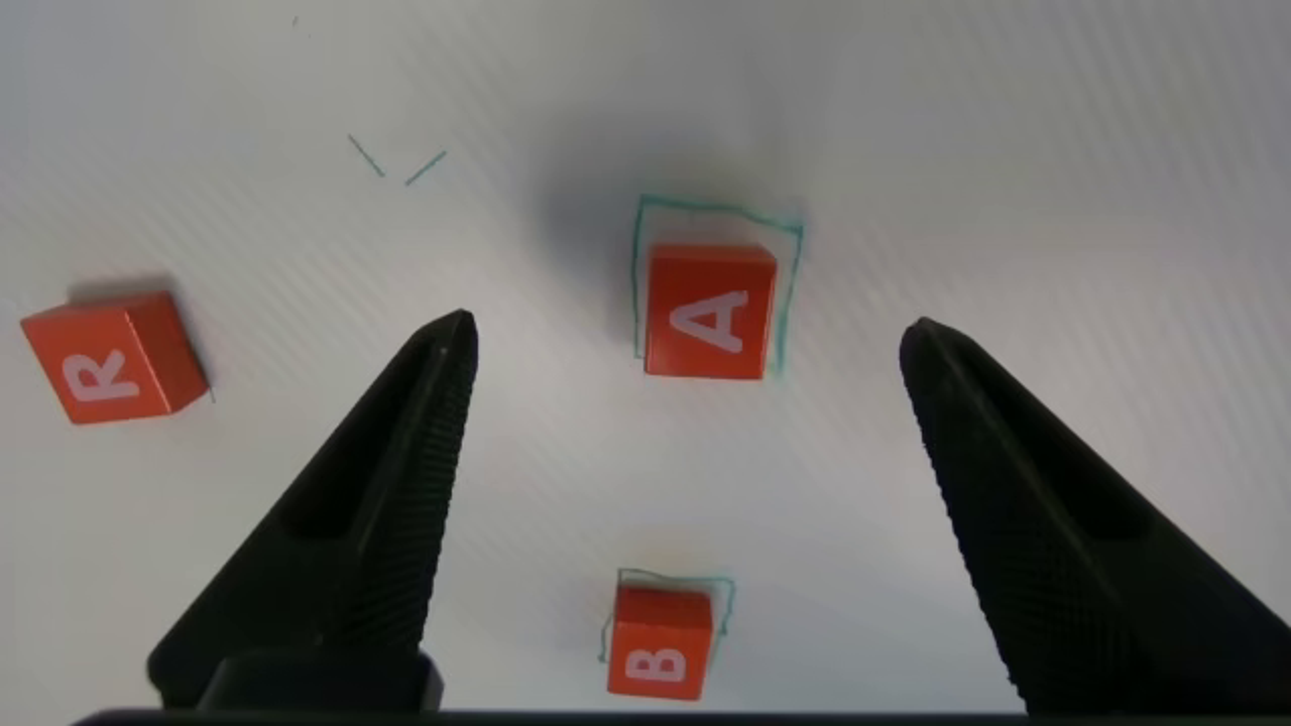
| the block camera range | 15 centimeters |
| required jaw opening for the block | 3 centimeters |
